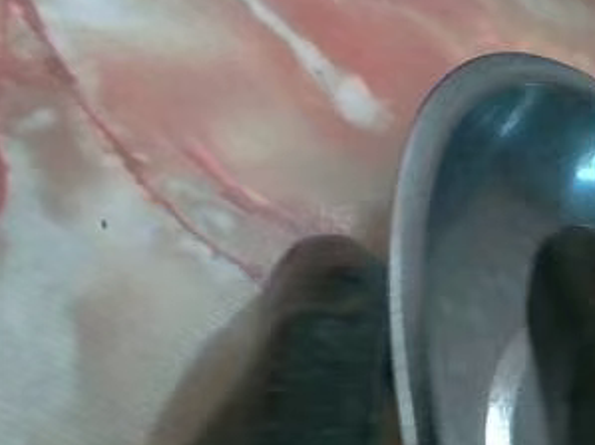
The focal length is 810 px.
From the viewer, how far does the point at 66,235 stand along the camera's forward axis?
0.481 ft

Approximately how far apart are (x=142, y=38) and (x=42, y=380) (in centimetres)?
8.4

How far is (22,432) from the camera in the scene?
125 millimetres

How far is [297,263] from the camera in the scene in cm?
9.8

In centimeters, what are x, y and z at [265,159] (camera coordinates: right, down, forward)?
(-0.7, -1.4, 18.0)

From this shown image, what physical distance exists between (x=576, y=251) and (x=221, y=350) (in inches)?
2.99

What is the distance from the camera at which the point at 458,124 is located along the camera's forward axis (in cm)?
15.8

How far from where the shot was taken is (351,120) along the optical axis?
0.200 meters

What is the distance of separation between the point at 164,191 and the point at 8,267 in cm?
3.4

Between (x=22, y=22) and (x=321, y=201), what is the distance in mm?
71

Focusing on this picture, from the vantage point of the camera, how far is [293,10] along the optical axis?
0.213 meters

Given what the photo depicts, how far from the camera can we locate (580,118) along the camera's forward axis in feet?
0.610

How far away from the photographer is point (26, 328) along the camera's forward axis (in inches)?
5.27

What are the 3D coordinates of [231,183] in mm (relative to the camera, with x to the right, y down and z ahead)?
(-13, -8, 171)

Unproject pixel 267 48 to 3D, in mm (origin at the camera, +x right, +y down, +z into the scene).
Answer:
(-7, -43, 200)

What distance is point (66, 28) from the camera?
6.84 inches

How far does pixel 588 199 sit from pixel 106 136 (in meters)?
0.114

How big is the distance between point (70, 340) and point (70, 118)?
0.047m
